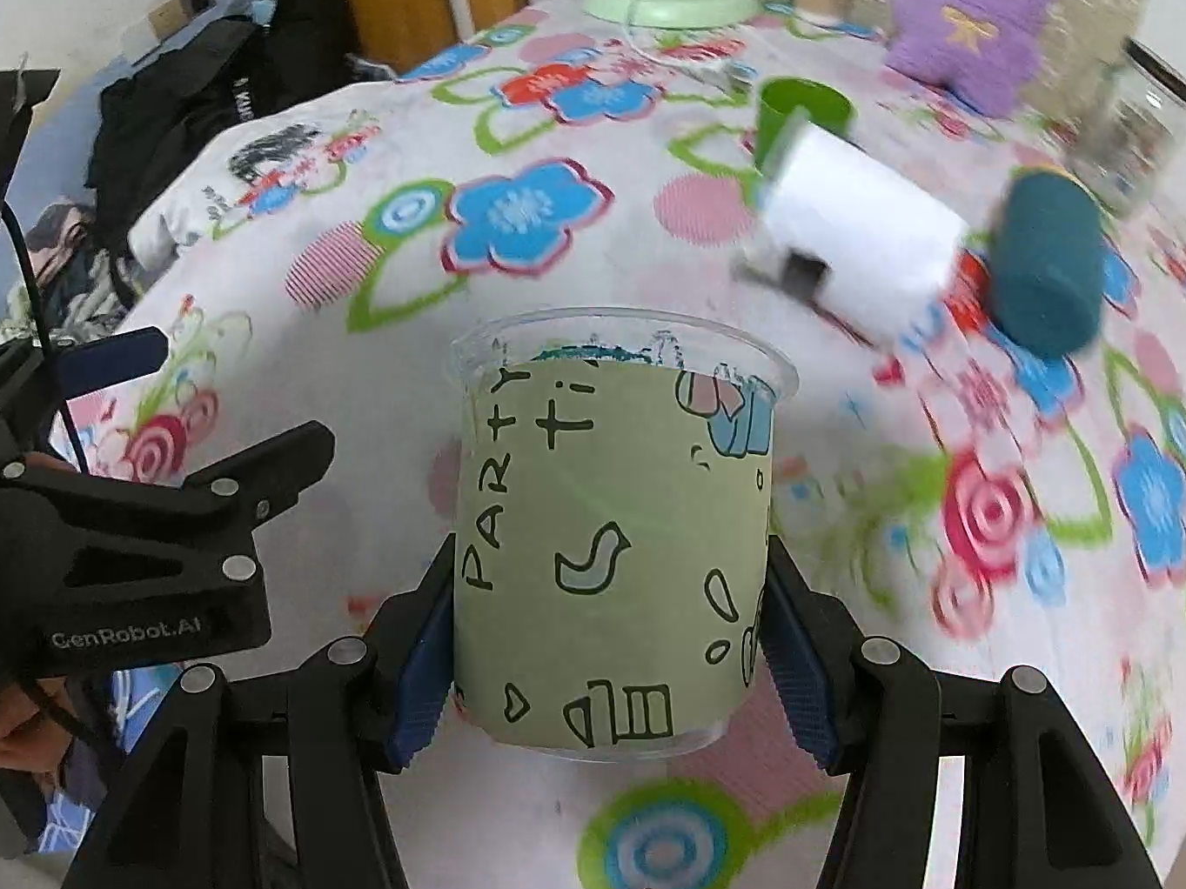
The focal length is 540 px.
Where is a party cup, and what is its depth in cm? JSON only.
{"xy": [613, 493], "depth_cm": 8.5}
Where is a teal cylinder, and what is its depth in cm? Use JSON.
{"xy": [1048, 238], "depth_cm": 17.9}
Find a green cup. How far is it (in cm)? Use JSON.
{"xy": [826, 109], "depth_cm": 24.4}
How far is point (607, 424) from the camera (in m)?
0.088
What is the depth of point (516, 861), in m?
0.125
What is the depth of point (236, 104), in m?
0.614
